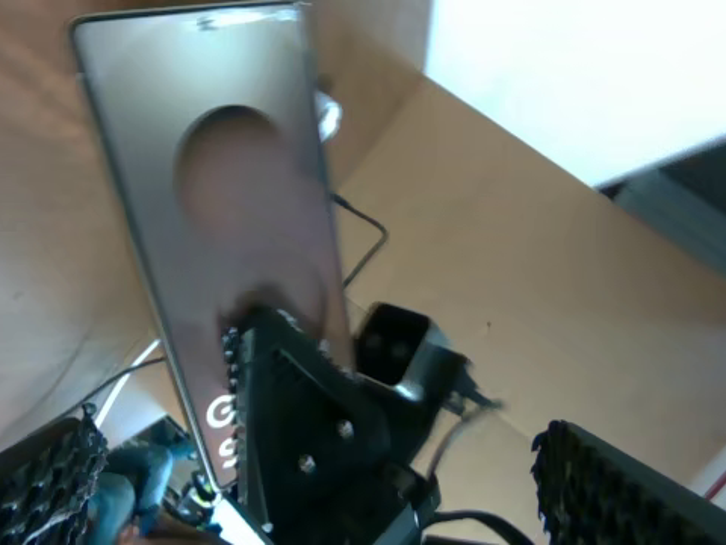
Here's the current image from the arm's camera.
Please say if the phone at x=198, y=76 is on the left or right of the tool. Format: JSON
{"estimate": "left"}
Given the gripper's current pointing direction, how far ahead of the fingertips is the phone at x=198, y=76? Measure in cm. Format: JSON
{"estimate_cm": 8.1}
